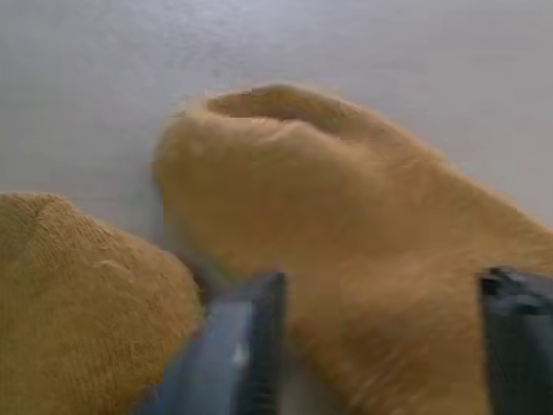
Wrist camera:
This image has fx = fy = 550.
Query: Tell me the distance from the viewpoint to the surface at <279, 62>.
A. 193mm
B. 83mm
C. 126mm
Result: A
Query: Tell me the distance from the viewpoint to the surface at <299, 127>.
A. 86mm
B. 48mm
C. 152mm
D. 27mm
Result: C
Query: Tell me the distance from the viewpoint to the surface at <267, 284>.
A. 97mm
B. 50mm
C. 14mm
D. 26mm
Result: A
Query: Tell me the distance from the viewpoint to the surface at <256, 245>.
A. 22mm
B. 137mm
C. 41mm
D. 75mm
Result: B
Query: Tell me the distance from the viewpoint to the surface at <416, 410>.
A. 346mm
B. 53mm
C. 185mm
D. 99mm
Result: D
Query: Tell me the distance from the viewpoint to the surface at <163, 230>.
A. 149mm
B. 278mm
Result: A
